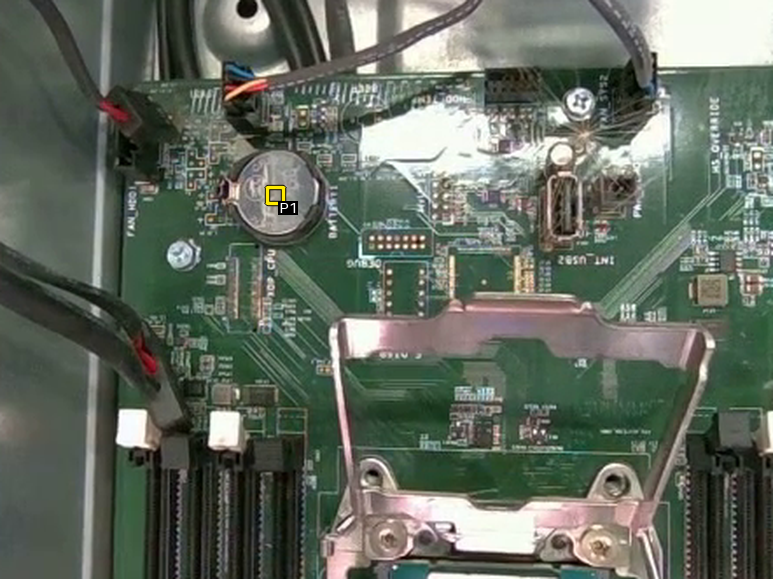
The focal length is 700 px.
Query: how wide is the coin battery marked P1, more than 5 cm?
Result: No
